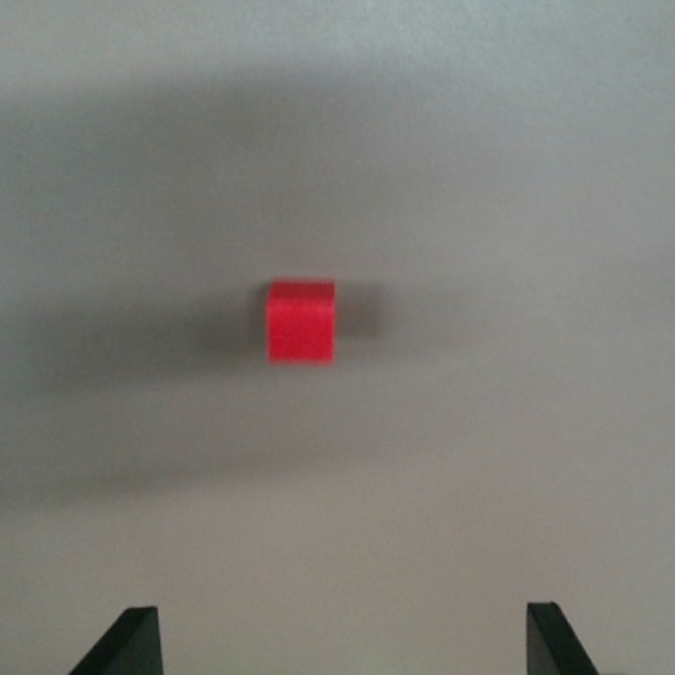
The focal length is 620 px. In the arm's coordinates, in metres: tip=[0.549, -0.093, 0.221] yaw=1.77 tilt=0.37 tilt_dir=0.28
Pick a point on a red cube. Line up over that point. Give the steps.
Red cube: pixel (302, 305)
Going straight down, the gripper lands at: (348, 313)
Gap right in the image ≈ -0.023 m
Gap up in the image ≈ 0.016 m
Image right, in the arm's axes = (cos(yaw), sin(yaw)) = (cos(1.77), sin(1.77)) = (-0.198, 0.980)
Image up, in the arm's axes = (-sin(yaw), cos(yaw)) = (-0.980, -0.198)
Move = gap right × image right + gap up × image up = -0.023 × (-0.198, 0.980) + 0.016 × (-0.980, -0.198) = (-0.011, -0.026) m
Target = tip + move = (0.549, -0.093) + (-0.011, -0.026) = (0.538, -0.119) m
Length of the move = √((-0.011)² + (-0.026)²) = 0.028 m
Lined up already (within 0.02 m)? 0.028 ≥ 0.02, so no
